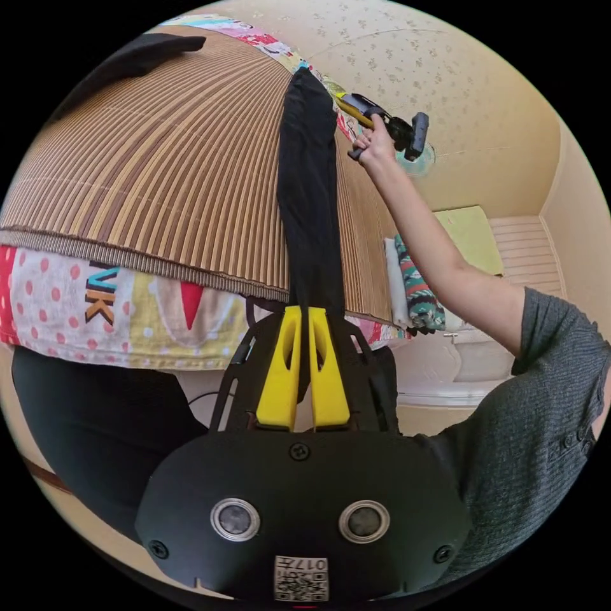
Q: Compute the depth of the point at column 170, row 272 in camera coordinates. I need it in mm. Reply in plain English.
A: Close to 117 mm.
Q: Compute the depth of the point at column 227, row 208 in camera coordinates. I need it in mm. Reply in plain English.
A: Close to 165 mm.
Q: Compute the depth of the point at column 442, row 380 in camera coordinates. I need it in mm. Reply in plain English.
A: Close to 2220 mm.
